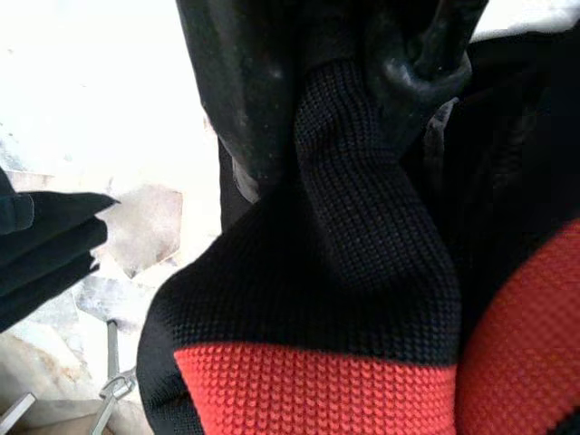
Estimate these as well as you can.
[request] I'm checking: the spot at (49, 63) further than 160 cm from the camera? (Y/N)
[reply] N
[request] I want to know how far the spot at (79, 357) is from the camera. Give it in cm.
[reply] 118.9 cm
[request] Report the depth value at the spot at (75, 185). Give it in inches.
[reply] 36.5 in
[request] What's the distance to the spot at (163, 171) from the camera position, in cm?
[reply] 87.9 cm
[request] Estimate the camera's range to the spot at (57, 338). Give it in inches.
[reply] 46.0 in
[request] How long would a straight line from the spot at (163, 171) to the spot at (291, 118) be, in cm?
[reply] 88.1 cm
